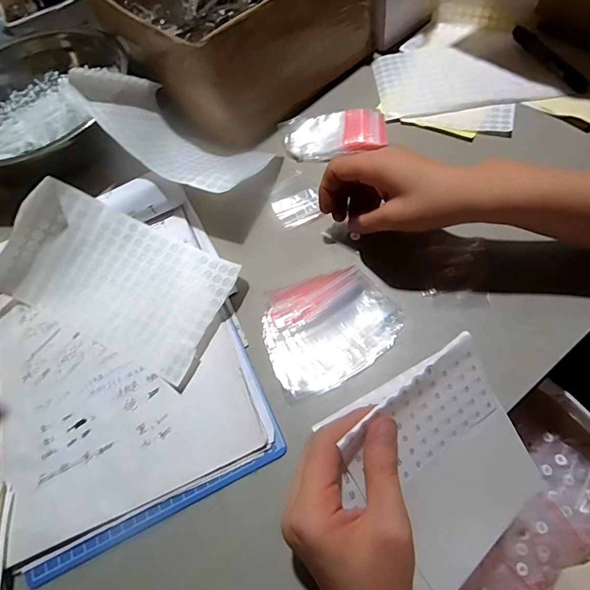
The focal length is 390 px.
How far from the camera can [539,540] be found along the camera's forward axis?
0.356m

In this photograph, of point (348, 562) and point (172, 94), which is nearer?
point (348, 562)

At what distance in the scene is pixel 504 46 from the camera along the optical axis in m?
0.499

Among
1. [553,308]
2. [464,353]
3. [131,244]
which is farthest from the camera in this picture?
[131,244]

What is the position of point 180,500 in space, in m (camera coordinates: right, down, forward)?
(-0.087, 0.157, 0.305)

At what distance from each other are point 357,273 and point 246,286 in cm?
11.0

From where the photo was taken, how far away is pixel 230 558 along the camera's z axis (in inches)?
11.36

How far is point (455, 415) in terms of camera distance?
28.3 cm

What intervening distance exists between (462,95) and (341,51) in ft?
0.523

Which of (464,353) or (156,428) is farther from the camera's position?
(156,428)

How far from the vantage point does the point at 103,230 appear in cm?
41.0

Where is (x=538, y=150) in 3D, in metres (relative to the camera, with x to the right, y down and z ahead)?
(0.281, -0.166, 0.443)

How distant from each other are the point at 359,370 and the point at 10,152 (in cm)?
48.3

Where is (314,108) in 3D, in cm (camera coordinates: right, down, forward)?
(2.6, -24.7, 52.2)

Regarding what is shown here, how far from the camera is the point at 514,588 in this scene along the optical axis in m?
0.345

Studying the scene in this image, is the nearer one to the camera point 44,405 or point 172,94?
point 44,405

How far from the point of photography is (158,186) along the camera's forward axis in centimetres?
41.4

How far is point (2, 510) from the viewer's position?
0.305 metres

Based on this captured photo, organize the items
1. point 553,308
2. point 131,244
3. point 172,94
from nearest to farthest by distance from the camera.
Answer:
1. point 553,308
2. point 131,244
3. point 172,94

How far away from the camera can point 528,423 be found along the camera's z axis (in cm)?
40.4

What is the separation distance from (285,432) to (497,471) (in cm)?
17.1

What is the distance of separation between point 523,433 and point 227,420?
1.003ft

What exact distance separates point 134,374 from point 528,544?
0.392m
